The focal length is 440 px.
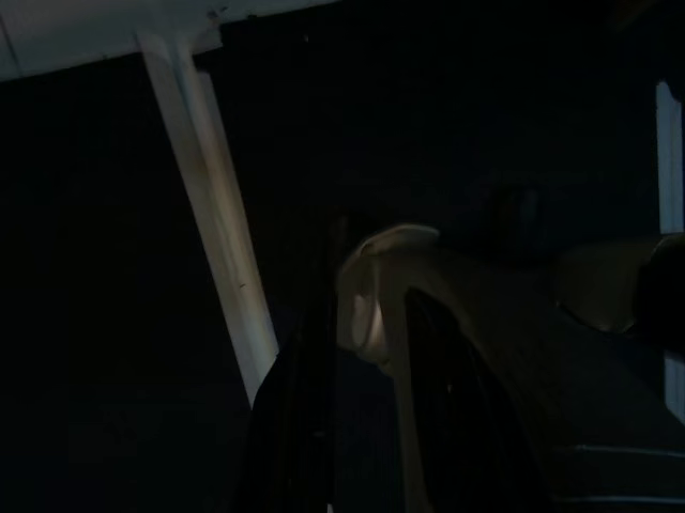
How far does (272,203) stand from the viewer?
1.924ft

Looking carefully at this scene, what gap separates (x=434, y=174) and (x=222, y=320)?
35.7cm

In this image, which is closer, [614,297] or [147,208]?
[614,297]

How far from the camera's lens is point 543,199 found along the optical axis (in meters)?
0.620

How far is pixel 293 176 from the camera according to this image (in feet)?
1.915

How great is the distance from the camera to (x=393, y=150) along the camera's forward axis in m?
0.589

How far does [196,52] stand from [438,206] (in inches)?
14.62

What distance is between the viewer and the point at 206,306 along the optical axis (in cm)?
60.3

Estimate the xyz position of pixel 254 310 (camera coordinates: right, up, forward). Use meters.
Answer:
(-0.129, -0.079, 0.610)

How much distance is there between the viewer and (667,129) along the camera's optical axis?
24.15 inches

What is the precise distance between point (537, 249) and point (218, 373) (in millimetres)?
493

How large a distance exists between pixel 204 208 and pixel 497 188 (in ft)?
1.316

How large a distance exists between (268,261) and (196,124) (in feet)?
0.658

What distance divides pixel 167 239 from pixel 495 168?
45.6 cm

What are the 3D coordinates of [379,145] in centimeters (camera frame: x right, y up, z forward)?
(4.4, 14.6, 58.6)

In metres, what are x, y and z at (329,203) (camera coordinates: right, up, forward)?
(-0.024, 0.069, 0.593)

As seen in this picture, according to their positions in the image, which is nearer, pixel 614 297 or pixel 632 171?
pixel 614 297

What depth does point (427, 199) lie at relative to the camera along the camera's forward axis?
0.604m

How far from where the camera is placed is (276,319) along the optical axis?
0.614 metres

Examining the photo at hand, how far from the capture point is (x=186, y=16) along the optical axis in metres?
0.535

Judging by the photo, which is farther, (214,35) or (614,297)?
(214,35)
